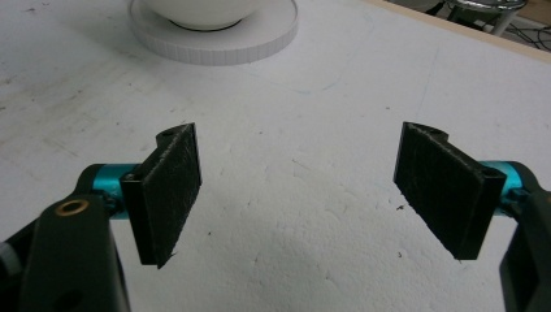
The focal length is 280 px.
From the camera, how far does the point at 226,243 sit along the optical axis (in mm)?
151

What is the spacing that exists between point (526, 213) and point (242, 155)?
14.6cm

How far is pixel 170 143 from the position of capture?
9.1 cm

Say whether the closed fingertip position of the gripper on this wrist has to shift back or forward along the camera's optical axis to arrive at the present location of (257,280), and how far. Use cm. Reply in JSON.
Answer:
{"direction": "forward", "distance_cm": 2.8}

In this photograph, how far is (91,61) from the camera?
0.235 metres

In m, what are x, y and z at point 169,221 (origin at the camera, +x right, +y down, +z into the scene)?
(-0.031, 0.020, 0.084)

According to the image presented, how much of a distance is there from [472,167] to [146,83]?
222 mm

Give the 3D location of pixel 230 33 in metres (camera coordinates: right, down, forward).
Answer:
(-0.040, -0.110, 0.254)

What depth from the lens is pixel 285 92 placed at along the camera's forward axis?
230 millimetres

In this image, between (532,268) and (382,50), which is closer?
(532,268)

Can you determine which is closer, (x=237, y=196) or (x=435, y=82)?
(x=237, y=196)

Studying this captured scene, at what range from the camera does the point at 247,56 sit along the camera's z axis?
0.248 meters

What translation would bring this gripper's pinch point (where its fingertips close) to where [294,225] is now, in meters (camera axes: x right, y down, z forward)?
(0.002, 0.033, 0.048)

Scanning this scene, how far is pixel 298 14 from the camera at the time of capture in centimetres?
28.6

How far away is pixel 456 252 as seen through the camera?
81 millimetres

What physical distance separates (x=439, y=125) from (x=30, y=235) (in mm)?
247

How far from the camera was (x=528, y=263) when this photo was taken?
0.064 metres

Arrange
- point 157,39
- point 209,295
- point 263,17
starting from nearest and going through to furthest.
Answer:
point 209,295
point 157,39
point 263,17

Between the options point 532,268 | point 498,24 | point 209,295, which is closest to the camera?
point 532,268

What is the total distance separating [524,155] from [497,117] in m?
0.040

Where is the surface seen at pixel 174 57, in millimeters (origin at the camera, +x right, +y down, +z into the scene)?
(-87, -84, 243)

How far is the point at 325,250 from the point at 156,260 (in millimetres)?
100

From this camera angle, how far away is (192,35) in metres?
0.246

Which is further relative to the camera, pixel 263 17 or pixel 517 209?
pixel 263 17

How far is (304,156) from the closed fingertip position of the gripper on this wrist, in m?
0.079

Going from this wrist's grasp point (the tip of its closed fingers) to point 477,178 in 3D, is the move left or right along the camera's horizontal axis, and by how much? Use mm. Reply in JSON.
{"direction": "right", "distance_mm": 45}

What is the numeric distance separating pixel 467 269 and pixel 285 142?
0.129 meters
